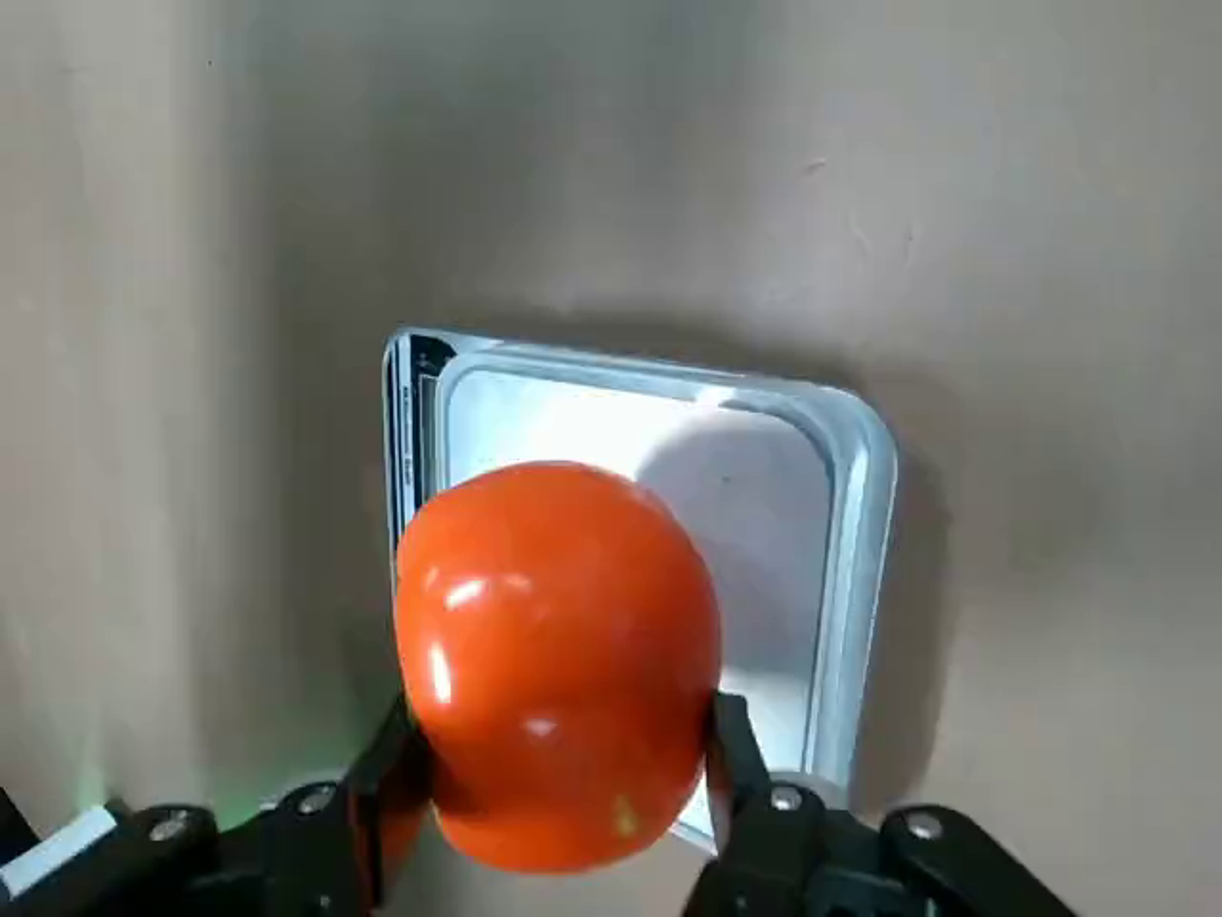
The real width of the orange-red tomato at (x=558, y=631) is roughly 0.061 m.
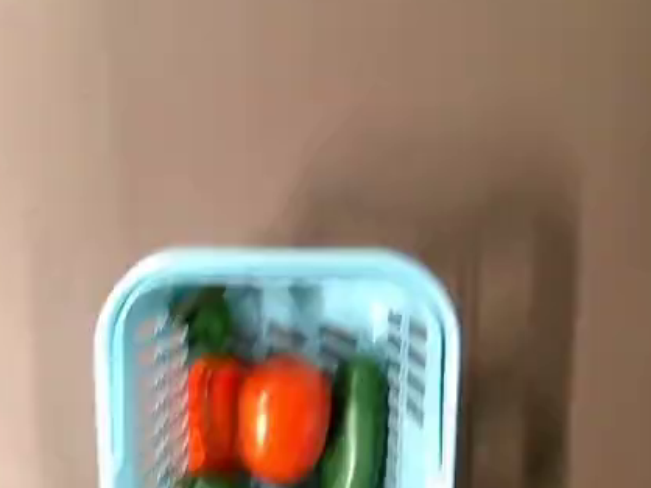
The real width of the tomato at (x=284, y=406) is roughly 0.063 m.
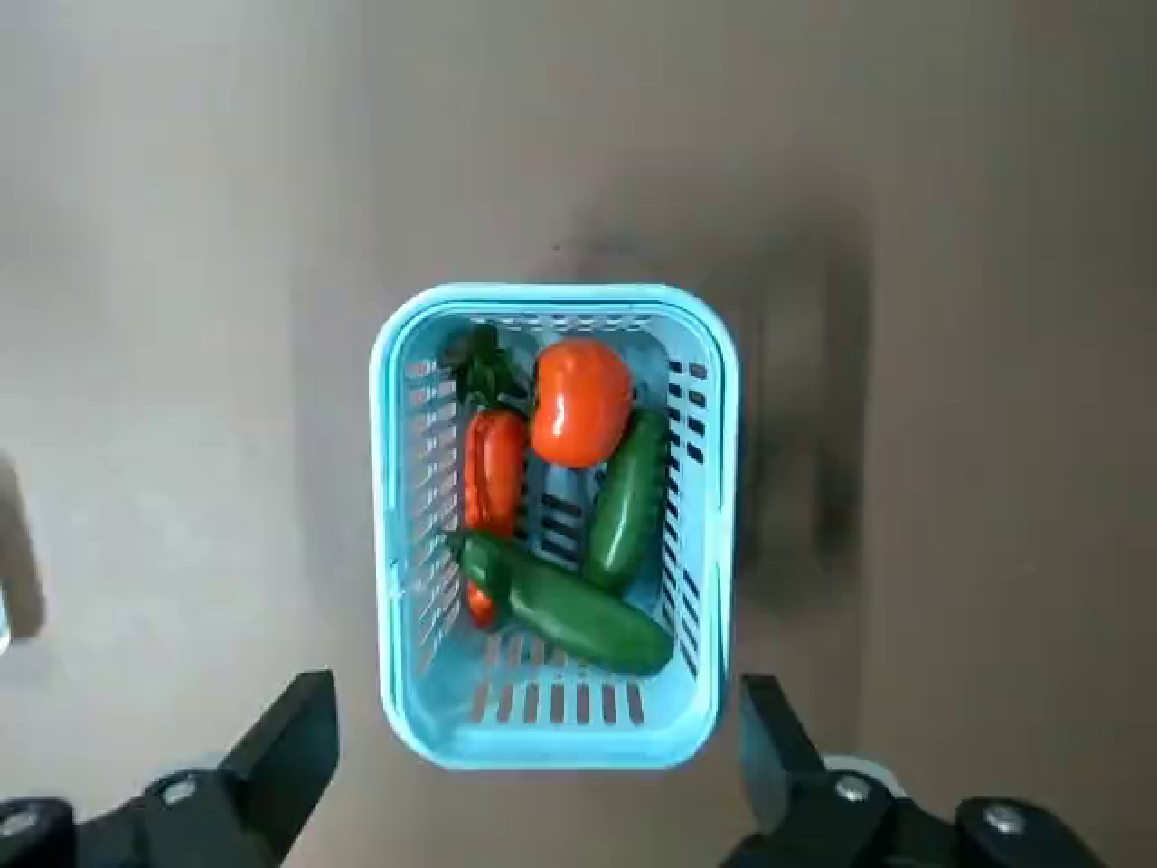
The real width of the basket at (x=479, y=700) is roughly 0.198 m.
